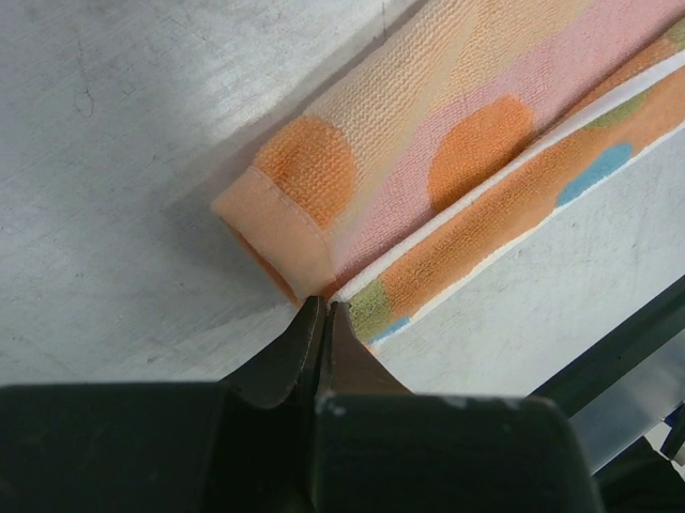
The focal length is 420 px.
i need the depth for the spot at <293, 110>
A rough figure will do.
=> Maybe 12 centimeters.
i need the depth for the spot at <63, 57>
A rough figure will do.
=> Maybe 9 centimeters.
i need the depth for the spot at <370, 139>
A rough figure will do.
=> Maybe 12 centimeters.
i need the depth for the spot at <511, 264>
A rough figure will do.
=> Maybe 21 centimeters.
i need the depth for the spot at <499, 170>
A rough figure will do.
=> Maybe 16 centimeters.
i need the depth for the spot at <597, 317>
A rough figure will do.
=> Maybe 31 centimeters.
